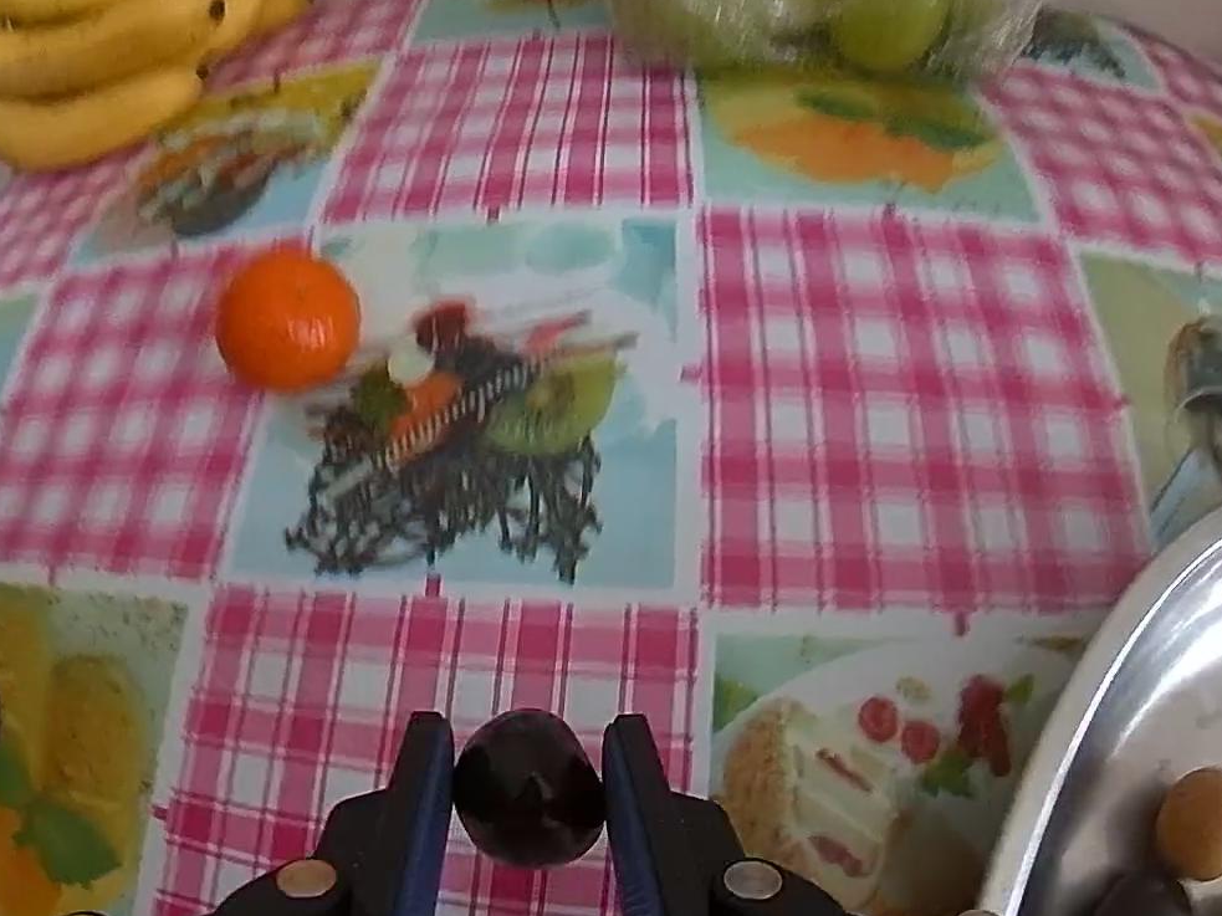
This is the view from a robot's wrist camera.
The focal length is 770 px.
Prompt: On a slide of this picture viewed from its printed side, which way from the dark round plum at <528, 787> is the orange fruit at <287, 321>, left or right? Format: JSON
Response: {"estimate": "left"}

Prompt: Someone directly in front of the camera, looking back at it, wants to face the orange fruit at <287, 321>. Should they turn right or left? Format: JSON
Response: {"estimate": "right"}

